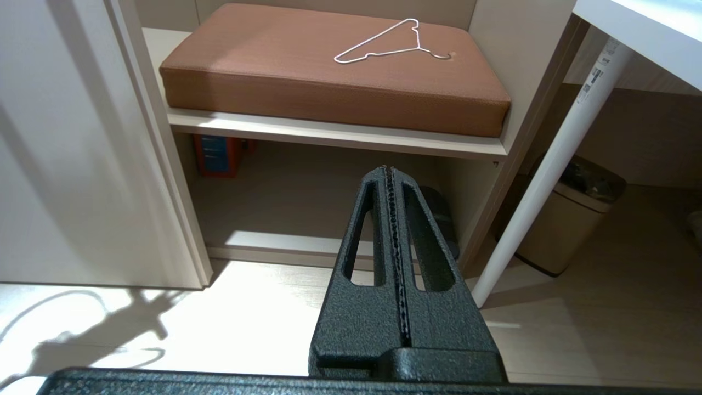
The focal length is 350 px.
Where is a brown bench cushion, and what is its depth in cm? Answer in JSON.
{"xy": [252, 66], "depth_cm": 67.1}
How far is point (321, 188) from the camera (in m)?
1.09
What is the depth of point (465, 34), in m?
0.92
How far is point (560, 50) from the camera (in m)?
0.54
